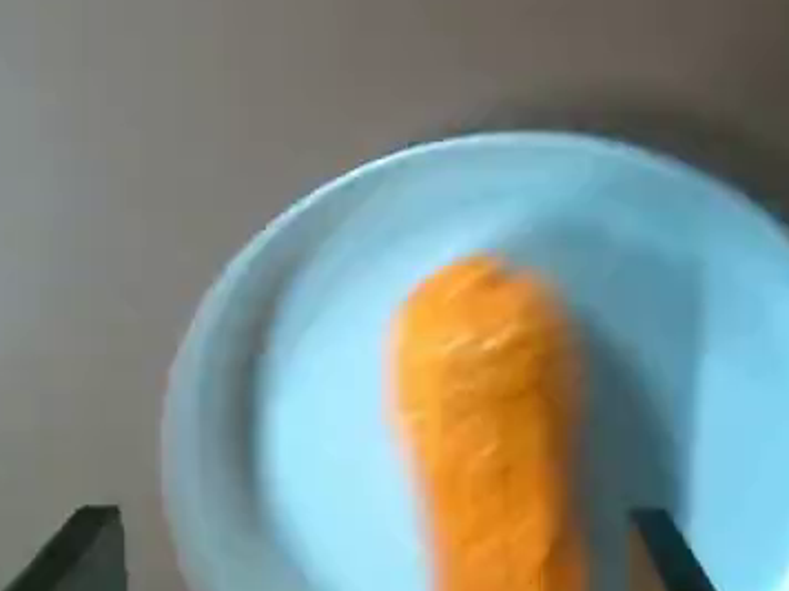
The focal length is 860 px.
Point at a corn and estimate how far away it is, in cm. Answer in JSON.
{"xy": [497, 569], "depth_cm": 20.9}
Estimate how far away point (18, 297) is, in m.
0.26
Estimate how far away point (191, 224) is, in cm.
24.6
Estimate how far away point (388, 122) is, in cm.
23.1
